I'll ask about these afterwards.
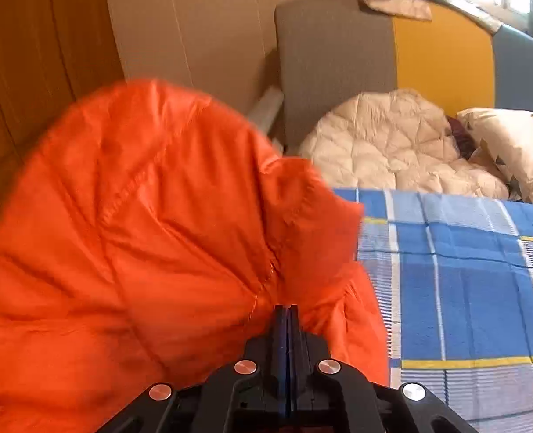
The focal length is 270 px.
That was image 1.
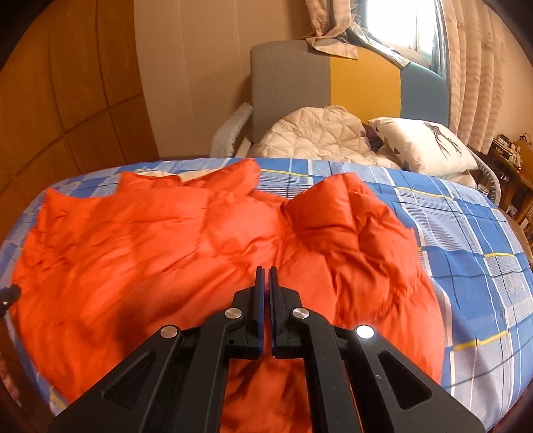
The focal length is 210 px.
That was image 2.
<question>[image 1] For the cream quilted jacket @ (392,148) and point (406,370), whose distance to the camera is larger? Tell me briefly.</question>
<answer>The cream quilted jacket @ (392,148) is deeper.</answer>
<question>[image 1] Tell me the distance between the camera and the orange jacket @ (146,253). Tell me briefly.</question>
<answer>The depth is 12.5 cm.</answer>
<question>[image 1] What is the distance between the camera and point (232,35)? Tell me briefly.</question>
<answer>The depth is 102.7 cm.</answer>
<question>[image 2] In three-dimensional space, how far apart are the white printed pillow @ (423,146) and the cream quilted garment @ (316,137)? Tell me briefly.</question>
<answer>Around 40.8 cm.</answer>
